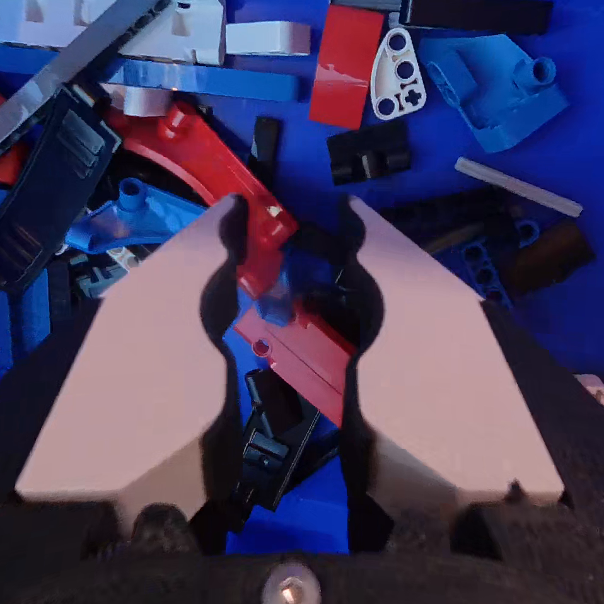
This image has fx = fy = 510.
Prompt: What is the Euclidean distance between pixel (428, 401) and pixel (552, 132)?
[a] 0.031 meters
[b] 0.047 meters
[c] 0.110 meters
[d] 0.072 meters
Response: c

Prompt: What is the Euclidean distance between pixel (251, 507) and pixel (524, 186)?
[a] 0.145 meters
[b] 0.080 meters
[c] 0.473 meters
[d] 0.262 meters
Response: a

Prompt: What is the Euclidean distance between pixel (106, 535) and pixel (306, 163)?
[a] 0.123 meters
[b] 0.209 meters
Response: a

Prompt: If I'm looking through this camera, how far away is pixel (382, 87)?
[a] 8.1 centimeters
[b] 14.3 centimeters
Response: b

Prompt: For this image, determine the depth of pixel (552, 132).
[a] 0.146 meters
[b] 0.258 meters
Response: a

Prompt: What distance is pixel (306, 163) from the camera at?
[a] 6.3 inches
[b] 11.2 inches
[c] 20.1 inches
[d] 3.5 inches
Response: a

